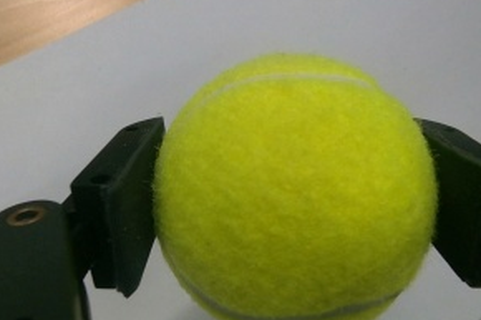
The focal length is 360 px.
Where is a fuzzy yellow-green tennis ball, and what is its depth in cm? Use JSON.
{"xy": [294, 178], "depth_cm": 7.3}
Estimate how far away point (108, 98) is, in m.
0.228
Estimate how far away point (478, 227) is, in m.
0.081
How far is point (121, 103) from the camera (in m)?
0.227
